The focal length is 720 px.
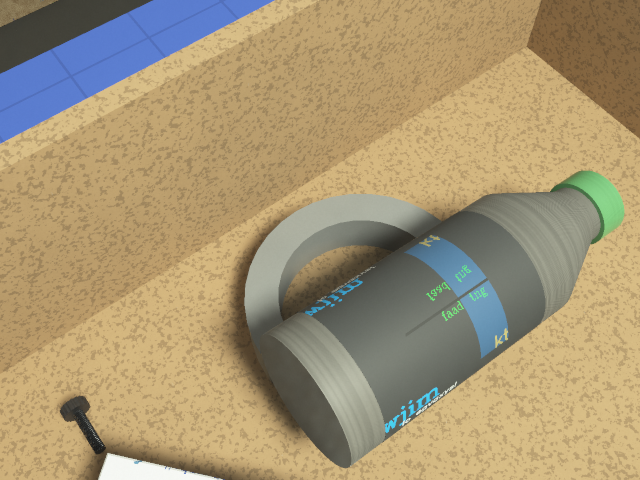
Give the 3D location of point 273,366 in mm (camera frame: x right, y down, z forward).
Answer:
(-17, 47, 270)

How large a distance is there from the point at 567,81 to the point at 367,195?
0.15 metres

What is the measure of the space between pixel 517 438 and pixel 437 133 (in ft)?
0.55

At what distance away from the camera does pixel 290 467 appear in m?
0.31

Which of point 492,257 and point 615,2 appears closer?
point 492,257

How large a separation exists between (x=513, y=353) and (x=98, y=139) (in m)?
0.20

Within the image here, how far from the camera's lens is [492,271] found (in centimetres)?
26.2

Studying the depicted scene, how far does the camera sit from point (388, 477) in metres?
0.30

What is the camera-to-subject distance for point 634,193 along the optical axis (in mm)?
374

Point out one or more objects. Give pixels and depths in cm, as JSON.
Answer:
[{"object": "bottle", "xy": [434, 312], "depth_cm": 25.2}]

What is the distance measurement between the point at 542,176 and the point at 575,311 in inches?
3.06

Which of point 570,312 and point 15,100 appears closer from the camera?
point 570,312

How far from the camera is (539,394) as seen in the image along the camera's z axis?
322 millimetres

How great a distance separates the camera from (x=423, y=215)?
1.118 feet

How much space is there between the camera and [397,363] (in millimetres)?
243

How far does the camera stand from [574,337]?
33.5 centimetres

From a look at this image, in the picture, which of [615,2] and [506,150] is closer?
[615,2]

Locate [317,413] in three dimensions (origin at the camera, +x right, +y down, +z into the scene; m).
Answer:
(-0.001, 0.060, 0.251)
